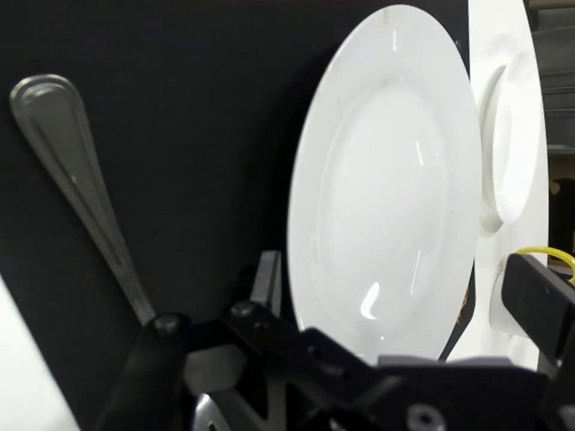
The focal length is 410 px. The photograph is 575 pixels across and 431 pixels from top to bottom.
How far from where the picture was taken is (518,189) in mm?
512

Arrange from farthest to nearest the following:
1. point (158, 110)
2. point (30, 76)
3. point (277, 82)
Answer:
point (277, 82) → point (158, 110) → point (30, 76)

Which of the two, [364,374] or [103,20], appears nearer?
[364,374]

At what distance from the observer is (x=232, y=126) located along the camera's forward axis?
0.566 feet

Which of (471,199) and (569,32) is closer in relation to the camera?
(471,199)

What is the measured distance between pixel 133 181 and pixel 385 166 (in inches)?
6.42

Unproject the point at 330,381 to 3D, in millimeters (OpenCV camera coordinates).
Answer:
(9, 33, 82)

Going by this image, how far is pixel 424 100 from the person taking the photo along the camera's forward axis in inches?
10.75

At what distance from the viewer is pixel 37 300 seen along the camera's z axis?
12.9cm

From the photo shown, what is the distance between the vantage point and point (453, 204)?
12.81 inches

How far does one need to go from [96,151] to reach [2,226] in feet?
0.110

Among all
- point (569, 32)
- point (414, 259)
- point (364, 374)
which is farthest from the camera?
point (569, 32)

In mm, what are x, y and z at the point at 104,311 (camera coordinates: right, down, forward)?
(-62, 33, 143)

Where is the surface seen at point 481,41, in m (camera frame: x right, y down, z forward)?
(0.181, -0.162, 0.372)

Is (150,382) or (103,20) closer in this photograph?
(150,382)

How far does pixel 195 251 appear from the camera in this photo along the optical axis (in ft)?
0.545

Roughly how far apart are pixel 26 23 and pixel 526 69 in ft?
1.774

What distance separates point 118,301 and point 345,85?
13.9cm

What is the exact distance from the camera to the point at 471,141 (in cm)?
32.1

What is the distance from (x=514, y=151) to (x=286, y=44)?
41.8cm

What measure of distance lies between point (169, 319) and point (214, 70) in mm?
100

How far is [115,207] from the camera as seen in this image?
14.1cm

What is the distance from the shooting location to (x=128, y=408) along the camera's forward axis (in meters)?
0.080
